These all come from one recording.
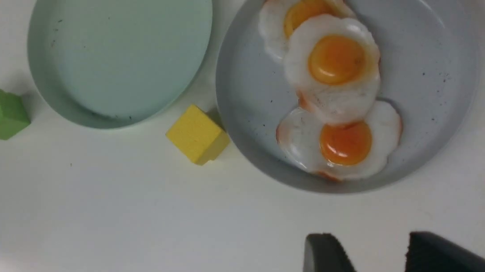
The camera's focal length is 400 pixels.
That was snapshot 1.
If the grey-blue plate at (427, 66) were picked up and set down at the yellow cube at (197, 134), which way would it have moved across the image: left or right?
Left

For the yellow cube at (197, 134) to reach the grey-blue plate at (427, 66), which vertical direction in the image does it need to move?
Up

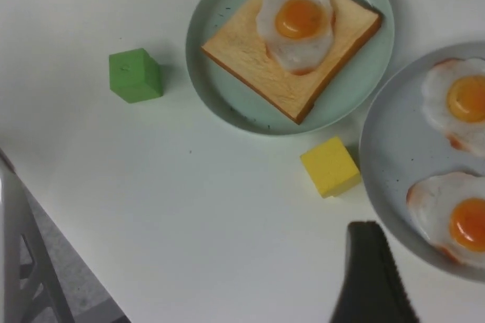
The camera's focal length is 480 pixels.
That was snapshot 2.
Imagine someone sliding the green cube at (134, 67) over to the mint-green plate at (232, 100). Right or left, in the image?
Right

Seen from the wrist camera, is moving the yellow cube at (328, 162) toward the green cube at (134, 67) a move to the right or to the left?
Left

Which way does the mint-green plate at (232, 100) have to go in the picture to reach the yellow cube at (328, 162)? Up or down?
Down

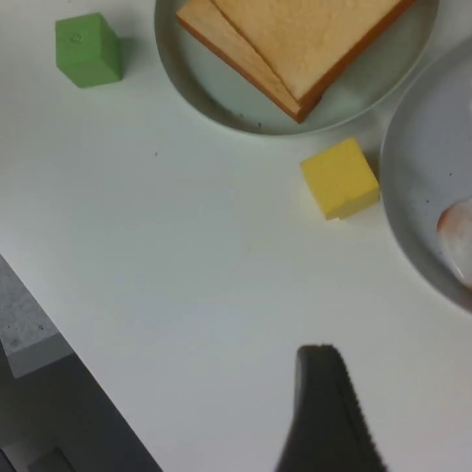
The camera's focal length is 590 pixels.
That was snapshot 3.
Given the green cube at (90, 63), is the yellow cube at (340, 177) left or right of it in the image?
Right

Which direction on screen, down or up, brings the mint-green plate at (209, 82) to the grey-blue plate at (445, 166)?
Down

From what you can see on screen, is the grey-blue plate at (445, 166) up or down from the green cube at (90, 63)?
Down

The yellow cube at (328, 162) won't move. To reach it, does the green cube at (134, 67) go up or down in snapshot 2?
Down

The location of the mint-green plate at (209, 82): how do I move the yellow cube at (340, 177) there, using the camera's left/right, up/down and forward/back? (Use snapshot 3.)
3.0 in left / 2.9 in up / 2.7 in forward

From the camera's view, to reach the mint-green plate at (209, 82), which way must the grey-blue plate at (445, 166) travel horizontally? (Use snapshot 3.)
Left

